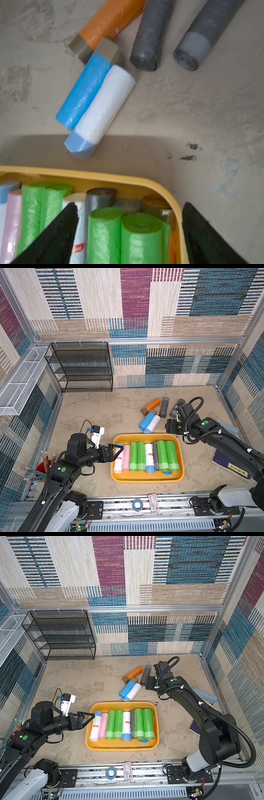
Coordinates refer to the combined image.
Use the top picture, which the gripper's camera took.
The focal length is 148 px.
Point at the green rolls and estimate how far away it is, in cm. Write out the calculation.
Location: (140, 237)
Endpoints: (121, 238), (161, 238)
Apparent size = 161 − 121 = 40 px
True size ≈ 4.4 cm
Depth = focal length × true size ÷ apparent size = 148 × 4.4 ÷ 40 = 16.3 cm
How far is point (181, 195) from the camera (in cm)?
22.9
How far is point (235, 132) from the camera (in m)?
0.221
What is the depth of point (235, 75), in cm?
23.0
